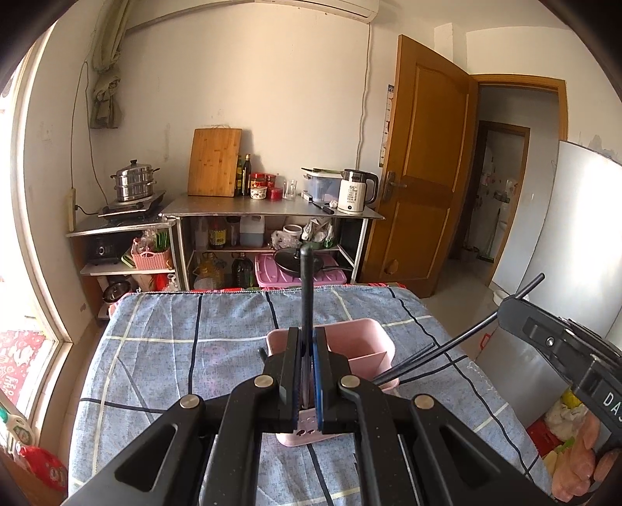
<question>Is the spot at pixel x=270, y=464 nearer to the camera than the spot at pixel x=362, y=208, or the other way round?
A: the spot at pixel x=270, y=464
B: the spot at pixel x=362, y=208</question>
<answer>A</answer>
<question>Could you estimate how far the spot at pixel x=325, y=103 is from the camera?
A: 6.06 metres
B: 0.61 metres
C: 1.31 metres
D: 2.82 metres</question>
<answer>C</answer>
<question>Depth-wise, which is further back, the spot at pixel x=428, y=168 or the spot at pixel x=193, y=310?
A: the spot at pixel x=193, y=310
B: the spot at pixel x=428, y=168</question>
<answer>B</answer>
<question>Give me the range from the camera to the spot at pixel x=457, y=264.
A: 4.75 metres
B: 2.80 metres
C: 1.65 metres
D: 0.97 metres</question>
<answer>B</answer>
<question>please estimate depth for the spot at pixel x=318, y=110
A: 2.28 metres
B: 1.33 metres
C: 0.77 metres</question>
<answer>B</answer>
